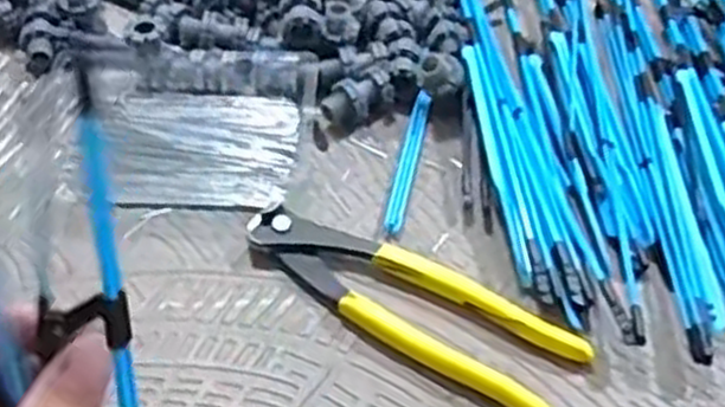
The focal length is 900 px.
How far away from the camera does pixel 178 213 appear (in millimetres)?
456

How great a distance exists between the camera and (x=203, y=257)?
1.445 ft

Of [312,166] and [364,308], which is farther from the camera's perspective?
[312,166]

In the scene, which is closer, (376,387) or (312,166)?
(376,387)

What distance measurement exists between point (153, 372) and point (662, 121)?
29.1cm

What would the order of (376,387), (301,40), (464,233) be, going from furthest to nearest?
1. (301,40)
2. (464,233)
3. (376,387)

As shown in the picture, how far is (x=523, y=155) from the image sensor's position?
46.4 centimetres

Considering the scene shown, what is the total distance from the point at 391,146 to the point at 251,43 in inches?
3.94

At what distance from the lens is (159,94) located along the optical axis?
19.78 inches

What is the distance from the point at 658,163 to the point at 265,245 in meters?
0.201

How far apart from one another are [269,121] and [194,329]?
0.440 ft

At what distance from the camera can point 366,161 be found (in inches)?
19.04

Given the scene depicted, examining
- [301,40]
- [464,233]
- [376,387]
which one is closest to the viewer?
[376,387]

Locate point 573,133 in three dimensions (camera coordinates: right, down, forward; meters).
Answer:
(0.108, -0.036, 0.473)

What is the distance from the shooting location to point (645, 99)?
0.497m

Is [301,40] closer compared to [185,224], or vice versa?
[185,224]

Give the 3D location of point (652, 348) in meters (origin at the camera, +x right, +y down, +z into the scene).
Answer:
(0.129, 0.065, 0.408)

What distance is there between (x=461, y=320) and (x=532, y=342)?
0.111 feet

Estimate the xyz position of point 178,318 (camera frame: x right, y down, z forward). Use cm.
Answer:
(-8.7, 5.4, 41.6)

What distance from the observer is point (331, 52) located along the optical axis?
504 mm

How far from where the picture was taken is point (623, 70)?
20.16 inches

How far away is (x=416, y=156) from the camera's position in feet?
1.579

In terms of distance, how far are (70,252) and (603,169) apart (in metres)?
0.271
